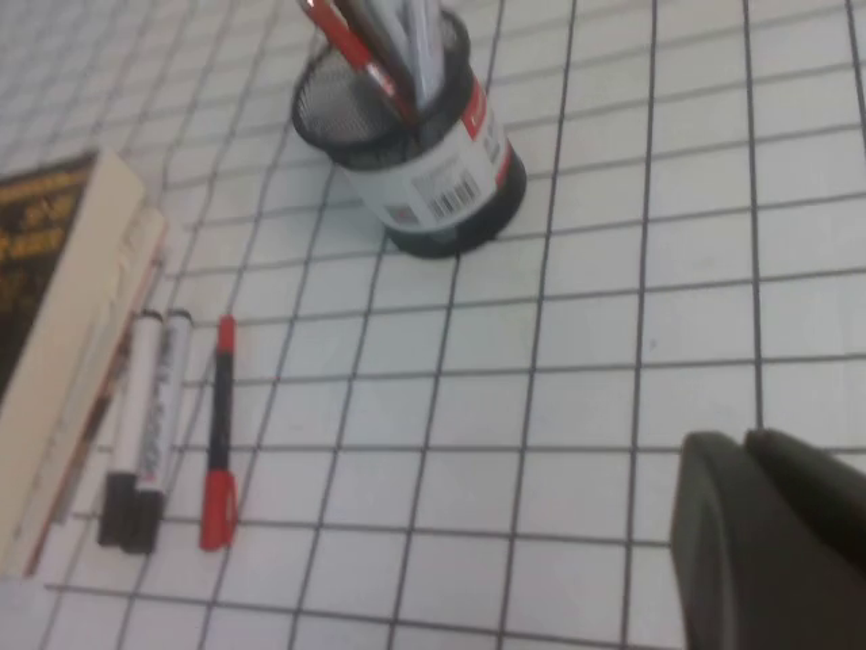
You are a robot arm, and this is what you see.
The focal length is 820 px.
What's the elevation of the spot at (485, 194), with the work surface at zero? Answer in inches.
1.2 in
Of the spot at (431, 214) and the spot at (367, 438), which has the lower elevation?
The spot at (367, 438)
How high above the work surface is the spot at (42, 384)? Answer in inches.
1.6 in
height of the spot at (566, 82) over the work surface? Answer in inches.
0.0 in
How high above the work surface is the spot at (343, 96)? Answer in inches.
3.1 in
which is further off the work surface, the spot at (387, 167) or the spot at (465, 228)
The spot at (387, 167)
